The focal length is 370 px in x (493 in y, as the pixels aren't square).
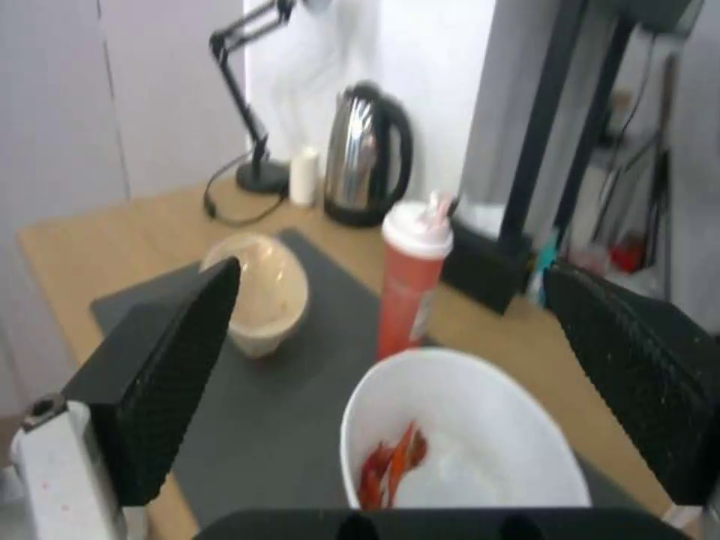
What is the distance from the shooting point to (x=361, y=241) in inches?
32.65

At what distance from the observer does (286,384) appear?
505mm

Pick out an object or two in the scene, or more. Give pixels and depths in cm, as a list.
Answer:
- shallow beige bowl (262, 295): 60.1 cm
- white lid (415, 232): 43.2 cm

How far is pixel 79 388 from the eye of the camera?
71mm

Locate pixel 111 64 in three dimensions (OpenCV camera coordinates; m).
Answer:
(-0.714, -0.435, 1.039)

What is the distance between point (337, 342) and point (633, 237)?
2.68 metres

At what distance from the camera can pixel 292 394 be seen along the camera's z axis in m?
0.49

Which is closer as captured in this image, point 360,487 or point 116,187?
point 360,487

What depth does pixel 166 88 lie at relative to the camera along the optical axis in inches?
44.52

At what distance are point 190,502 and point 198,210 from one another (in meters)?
0.56

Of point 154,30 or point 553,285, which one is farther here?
point 154,30

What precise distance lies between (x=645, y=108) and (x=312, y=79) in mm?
2083

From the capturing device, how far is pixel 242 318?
1.881ft

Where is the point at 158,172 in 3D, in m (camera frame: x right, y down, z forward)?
(-0.674, -0.236, 1.213)

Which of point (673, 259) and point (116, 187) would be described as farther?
point (673, 259)

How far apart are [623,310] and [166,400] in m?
0.11

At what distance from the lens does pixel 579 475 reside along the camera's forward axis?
345mm

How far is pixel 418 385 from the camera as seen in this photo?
441 millimetres
